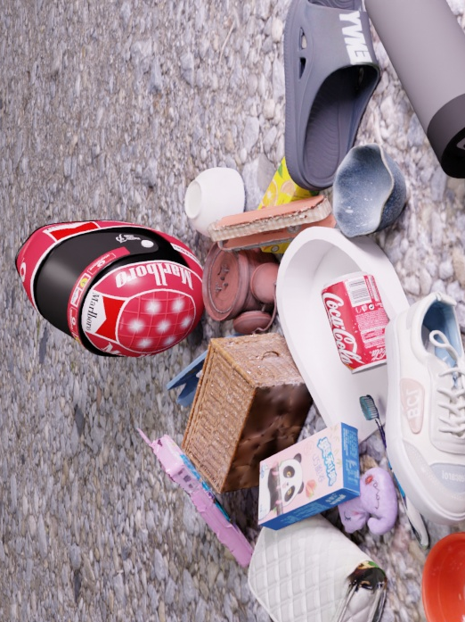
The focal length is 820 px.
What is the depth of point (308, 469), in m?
0.98
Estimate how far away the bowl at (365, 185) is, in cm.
95.7
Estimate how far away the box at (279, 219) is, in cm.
108.7
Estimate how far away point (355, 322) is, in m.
0.89
